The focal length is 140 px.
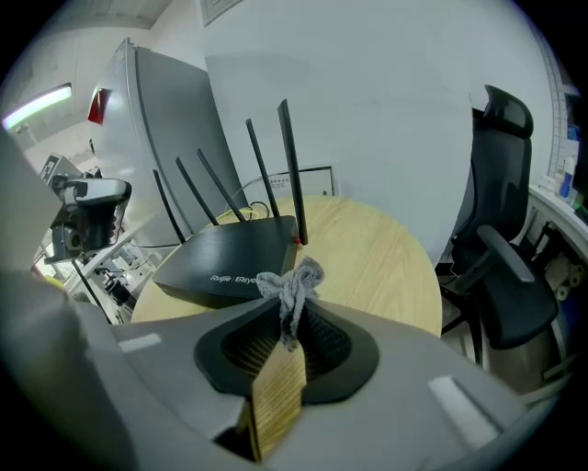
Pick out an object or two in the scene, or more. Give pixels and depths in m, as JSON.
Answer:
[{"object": "router", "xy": [234, 258], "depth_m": 0.178}]

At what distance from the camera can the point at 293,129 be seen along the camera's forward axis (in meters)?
0.393

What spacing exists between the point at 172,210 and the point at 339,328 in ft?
1.802

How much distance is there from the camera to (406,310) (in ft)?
0.366

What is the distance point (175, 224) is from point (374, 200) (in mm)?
580

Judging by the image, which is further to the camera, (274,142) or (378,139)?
(274,142)

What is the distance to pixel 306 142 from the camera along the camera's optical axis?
406 mm

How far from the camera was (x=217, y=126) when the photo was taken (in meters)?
0.594

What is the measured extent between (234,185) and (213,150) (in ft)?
0.772

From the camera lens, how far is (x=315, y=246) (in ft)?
0.778

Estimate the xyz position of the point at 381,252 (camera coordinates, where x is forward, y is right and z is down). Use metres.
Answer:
(0.189, 0.133, 0.031)

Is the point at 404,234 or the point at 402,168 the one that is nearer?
the point at 404,234

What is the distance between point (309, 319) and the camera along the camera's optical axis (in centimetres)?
8.5

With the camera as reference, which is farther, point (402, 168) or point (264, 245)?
point (402, 168)

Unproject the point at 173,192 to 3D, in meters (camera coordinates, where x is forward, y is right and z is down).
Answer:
(0.379, -0.417, -0.136)

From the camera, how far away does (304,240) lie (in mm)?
212

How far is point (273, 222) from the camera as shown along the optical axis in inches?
9.70

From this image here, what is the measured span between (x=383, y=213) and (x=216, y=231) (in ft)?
1.195
